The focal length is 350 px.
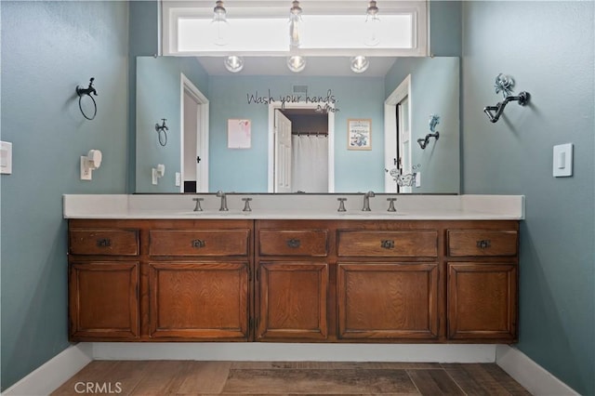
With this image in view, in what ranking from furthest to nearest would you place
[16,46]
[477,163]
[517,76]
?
1. [477,163]
2. [517,76]
3. [16,46]

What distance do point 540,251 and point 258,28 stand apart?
6.84 feet

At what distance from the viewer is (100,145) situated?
6.72ft

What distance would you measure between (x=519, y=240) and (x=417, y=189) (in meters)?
0.69

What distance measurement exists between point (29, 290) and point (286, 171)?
1463mm

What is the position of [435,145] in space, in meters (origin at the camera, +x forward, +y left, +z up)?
(2.32, -0.91, 0.35)

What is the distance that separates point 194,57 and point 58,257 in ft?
4.76

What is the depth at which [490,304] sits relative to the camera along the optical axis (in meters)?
1.77

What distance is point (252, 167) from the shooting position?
2336 mm

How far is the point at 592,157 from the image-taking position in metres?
1.32

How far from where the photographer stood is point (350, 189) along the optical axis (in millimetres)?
2318

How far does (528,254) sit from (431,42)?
1.46m

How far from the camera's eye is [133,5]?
7.64ft

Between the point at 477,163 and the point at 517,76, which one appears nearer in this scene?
the point at 517,76

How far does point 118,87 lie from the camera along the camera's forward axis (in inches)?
87.7

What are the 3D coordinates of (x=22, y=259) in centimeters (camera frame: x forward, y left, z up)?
(149, 116, -26)

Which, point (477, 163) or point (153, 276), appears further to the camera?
point (477, 163)

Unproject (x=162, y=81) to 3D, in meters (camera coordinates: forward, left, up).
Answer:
(2.36, 0.90, 0.78)

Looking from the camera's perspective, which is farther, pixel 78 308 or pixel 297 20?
pixel 297 20

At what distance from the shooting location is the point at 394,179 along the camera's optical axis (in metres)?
2.32

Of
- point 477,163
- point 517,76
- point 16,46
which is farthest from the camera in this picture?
point 477,163

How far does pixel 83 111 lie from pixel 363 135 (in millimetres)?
1643

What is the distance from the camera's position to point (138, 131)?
233cm
